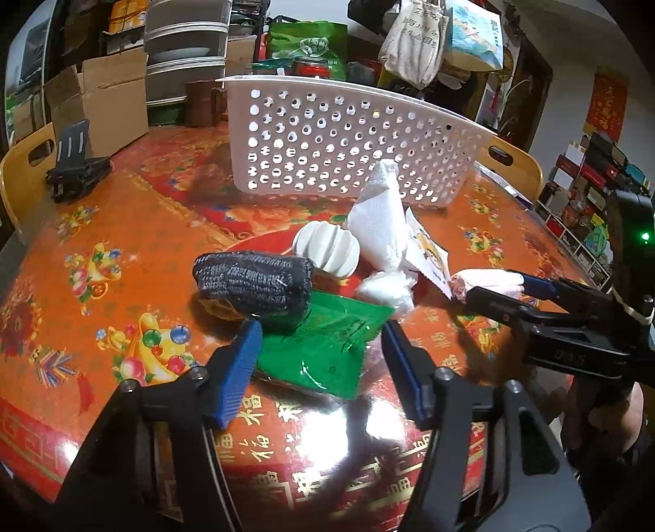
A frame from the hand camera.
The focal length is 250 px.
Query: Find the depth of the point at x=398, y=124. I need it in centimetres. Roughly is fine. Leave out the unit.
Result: 20
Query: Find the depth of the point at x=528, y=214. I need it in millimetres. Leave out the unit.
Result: 390
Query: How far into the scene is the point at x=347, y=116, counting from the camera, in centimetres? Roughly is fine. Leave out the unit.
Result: 19
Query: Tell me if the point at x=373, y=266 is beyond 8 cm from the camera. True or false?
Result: true
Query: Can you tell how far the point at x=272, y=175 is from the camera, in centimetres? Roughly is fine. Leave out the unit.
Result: 23
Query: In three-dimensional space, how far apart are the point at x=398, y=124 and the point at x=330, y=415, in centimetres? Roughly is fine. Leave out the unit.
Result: 23
